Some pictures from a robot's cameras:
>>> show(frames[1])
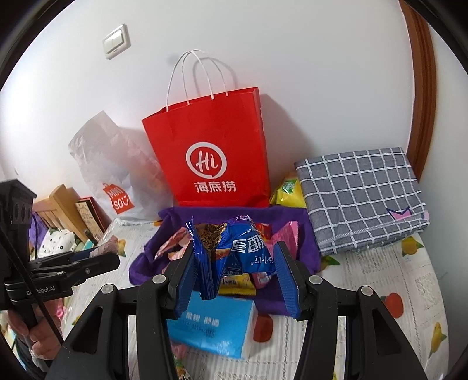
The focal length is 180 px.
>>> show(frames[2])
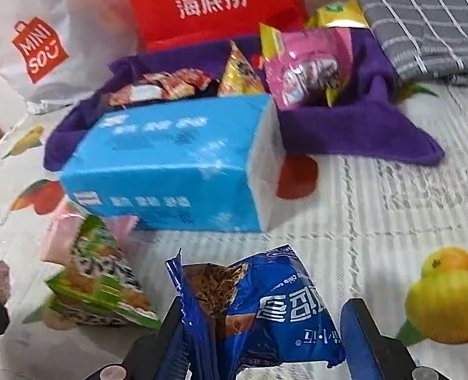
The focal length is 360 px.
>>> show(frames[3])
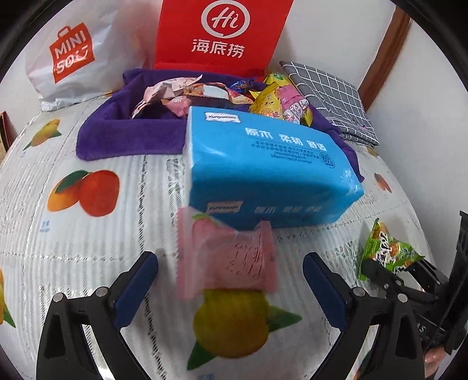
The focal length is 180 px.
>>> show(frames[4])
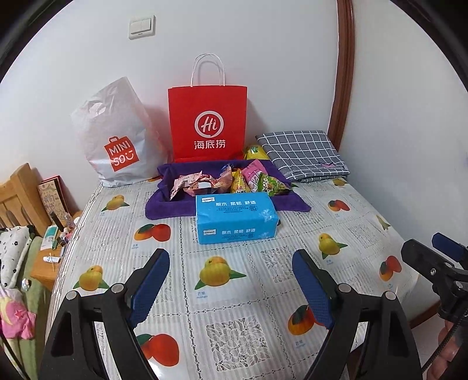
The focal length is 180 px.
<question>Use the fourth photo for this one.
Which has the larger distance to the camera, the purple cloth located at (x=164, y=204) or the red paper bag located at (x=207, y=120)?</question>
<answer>The red paper bag is the more distant one.</answer>
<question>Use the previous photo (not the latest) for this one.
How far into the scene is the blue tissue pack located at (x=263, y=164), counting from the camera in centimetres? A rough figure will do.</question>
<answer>Its depth is about 11 cm.</answer>
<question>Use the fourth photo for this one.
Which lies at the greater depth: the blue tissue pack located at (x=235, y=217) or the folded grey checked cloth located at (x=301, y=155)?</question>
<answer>The folded grey checked cloth, by depth.</answer>
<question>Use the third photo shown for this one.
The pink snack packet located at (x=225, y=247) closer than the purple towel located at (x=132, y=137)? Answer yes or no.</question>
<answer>yes</answer>
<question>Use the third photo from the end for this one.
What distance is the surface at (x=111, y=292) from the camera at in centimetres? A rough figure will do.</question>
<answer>The camera is 19 cm from the surface at (x=111, y=292).</answer>
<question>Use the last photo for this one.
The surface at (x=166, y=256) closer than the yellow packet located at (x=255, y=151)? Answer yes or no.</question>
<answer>yes</answer>
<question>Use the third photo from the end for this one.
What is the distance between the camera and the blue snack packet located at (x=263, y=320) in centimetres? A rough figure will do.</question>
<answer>Around 11 cm.</answer>
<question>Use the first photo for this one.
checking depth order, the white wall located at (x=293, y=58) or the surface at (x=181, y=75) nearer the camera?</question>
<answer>The white wall located at (x=293, y=58) sits closer.</answer>
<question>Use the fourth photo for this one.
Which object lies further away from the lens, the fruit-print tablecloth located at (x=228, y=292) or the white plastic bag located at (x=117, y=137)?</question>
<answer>The white plastic bag sits farther back.</answer>
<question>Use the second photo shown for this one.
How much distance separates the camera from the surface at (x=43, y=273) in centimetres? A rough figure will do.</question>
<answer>26 cm from the camera.</answer>
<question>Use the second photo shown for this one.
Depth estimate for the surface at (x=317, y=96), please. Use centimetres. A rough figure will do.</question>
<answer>32 cm, roughly.</answer>
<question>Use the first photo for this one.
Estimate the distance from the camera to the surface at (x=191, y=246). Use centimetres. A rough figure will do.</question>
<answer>Roughly 11 cm.</answer>
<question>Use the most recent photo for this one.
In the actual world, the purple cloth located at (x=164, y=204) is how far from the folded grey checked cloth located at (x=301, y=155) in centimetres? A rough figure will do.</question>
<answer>I get 51 cm.</answer>
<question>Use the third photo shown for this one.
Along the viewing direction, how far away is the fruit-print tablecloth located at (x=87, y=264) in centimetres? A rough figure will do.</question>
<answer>That's 9 cm.</answer>
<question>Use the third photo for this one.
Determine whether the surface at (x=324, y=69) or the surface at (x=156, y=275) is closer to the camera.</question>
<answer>The surface at (x=156, y=275), by the look of it.</answer>
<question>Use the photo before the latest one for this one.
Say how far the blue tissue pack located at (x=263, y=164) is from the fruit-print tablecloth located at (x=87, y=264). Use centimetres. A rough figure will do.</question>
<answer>I get 14 cm.</answer>
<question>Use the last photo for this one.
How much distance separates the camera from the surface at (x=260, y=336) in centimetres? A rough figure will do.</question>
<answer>The depth is 20 cm.</answer>
